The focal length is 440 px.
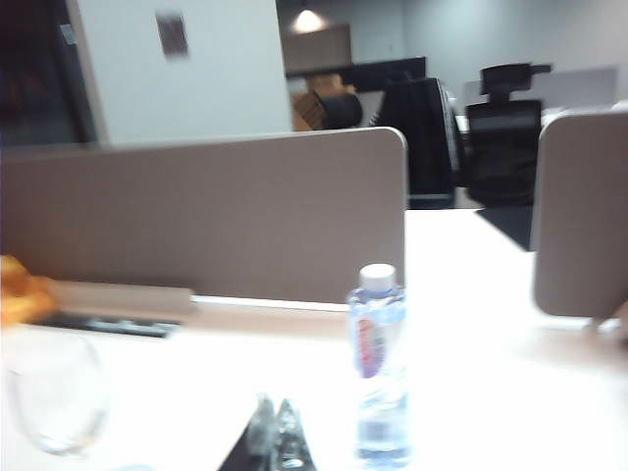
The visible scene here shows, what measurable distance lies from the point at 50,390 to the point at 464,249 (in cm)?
95.9

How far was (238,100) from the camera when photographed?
2411 mm

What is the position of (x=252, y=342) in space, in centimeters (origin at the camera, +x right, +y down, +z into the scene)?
(-11.6, 18.9, 77.7)

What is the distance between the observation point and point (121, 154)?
0.857 metres

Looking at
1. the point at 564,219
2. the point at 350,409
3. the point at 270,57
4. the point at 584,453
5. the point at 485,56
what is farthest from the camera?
the point at 485,56

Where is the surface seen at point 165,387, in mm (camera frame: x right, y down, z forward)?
(-232, 230, 674)

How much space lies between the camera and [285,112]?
2.579 meters

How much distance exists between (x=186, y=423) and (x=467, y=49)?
4.382m

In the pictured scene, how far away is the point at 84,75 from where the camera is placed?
201.3cm

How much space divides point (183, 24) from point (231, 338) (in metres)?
1.886

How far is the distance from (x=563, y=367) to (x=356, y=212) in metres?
0.390

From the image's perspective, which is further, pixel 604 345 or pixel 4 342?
pixel 4 342

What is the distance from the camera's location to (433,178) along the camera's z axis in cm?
268.5

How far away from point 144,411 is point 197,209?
37.2 cm

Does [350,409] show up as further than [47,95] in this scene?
No

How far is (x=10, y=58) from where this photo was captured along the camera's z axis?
6.577 ft

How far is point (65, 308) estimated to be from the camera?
0.966 m

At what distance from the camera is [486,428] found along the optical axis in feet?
1.822

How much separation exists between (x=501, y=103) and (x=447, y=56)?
183.1cm

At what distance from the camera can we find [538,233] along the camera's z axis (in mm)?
694

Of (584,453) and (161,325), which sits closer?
(584,453)

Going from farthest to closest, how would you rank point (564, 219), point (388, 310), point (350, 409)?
point (564, 219) → point (350, 409) → point (388, 310)

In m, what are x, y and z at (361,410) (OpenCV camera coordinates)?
(0.045, 0.190, 0.481)
